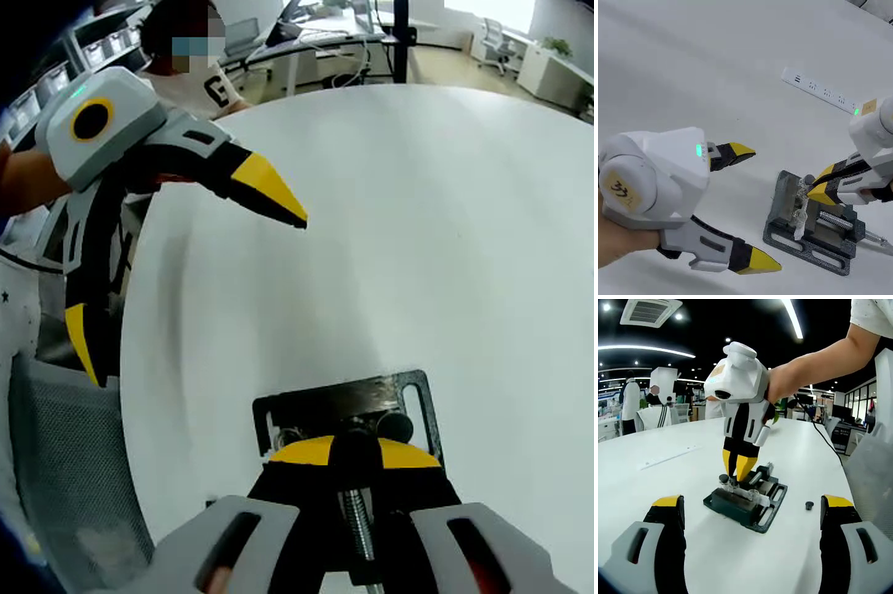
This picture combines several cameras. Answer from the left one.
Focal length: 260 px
What's the depth of the surface at column 136, row 370 in this frame? (in cm) Answer in a sentence.
The camera sees the surface at column 136, row 370 at a depth of 24.8 centimeters.

Which object lies further away from the lens, the vise at column 325, row 406 or the surface at column 490, row 326? Answer in a sentence.
Comparing the vise at column 325, row 406 with the surface at column 490, row 326, the object at greater depth is the surface at column 490, row 326.

Compute the depth of the surface at column 402, row 281 in camera coordinates. (in cm) Answer in a sentence.
As far as I can tell, the surface at column 402, row 281 is 21.0 centimeters from the camera.

From the camera's point of view, is the surface at column 449, row 204 or the surface at column 484, row 322 farther away? Answer in a sentence.
For the surface at column 484, row 322 versus the surface at column 449, row 204, the deeper object is the surface at column 449, row 204.

Checking: how far is the vise at column 325, row 406 from the surface at column 402, row 281? (in cm) Answer in a sentence.
Between the vise at column 325, row 406 and the surface at column 402, row 281, the distance is 12.6 centimeters.

Could you estimate how far the surface at column 528, row 411 is from the camera? (in cm) Answer in a sentence.
Relative to the camera, the surface at column 528, row 411 sits at a depth of 13.7 centimeters.

How far off is the surface at column 490, row 326 from the surface at column 449, row 204? (in cm) Answer in a sentence.
From the surface at column 449, row 204 to the surface at column 490, row 326 it is 13.5 centimeters.

Camera-to-surface at column 531, row 128 range? (in cm) Answer in a sentence.
The z-distance from the camera to the surface at column 531, row 128 is 25.7 centimeters.

